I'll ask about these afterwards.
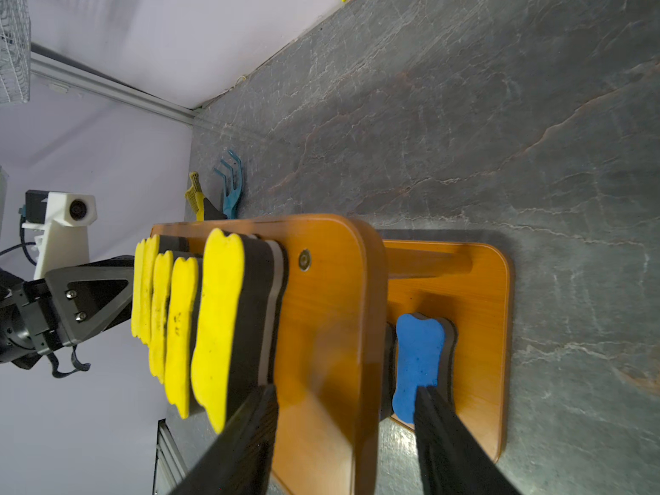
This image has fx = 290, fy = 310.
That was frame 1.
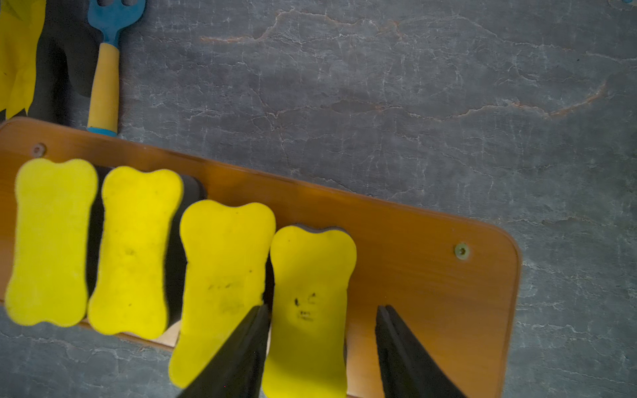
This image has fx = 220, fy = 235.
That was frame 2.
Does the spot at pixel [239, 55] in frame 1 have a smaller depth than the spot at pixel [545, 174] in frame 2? Nope.
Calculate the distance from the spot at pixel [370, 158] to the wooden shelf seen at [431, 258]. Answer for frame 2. ~0.165 metres.
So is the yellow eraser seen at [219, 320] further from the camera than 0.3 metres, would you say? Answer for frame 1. Nope.
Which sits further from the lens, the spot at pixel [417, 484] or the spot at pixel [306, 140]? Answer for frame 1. The spot at pixel [306, 140].
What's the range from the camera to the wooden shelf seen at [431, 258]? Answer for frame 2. ~0.115 metres.
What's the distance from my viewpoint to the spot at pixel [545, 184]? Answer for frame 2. ~0.259 metres.
